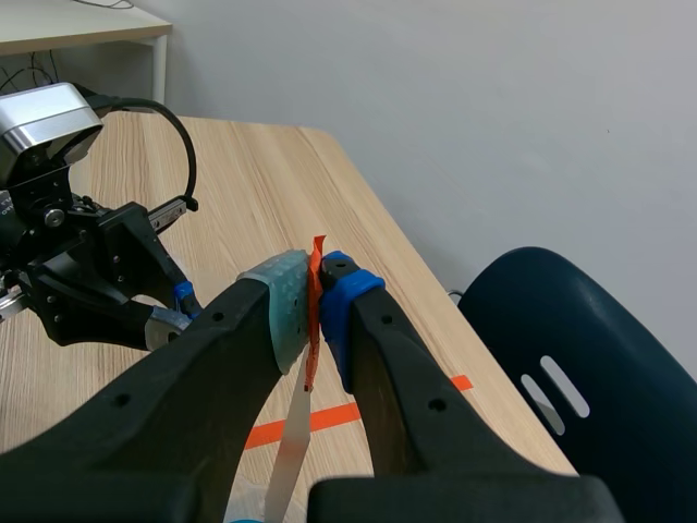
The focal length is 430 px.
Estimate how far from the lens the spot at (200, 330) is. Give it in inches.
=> Its depth is about 3.2 in.
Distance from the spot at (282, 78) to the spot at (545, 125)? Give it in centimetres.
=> It comes to 69.9 cm.
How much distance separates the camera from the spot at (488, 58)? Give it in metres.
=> Approximately 0.957 m.
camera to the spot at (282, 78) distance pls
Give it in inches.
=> Looks like 46.5 in.
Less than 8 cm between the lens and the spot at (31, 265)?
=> no
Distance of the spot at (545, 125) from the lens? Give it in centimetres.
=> It's about 97.3 cm away.
